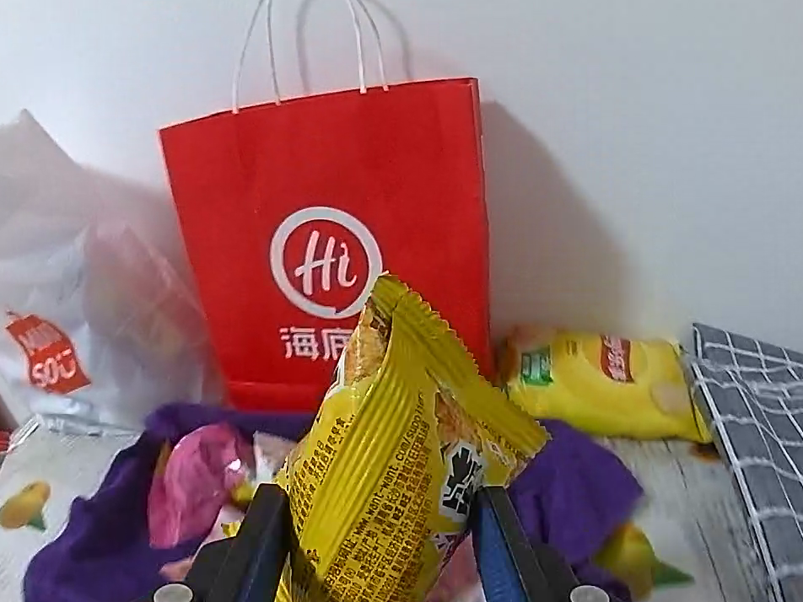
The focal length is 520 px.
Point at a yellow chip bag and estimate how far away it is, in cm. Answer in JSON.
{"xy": [603, 384], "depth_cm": 39.2}
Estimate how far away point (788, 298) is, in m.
0.401
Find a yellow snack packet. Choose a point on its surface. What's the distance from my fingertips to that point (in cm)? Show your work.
Where the fingertips would meet: pixel (386, 511), depth ≈ 12.9 cm
Yellow snack packet: pixel (411, 431), depth ≈ 10.4 cm
Ahead = object depth − fingertip depth = 10.4 − 12.9 = -2.5 cm
Right of the fingertips ≈ 0.5 cm
Down from the fingertips ≈ -2.4 cm
Total distance = √(ahead² + right² + down²) = √((-2.5)² + 0.5² + (-2.4)²) = 3.5 cm
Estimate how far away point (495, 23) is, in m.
0.333
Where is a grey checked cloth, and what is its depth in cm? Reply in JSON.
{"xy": [794, 423], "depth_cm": 33.9}
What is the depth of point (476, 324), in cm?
35.6
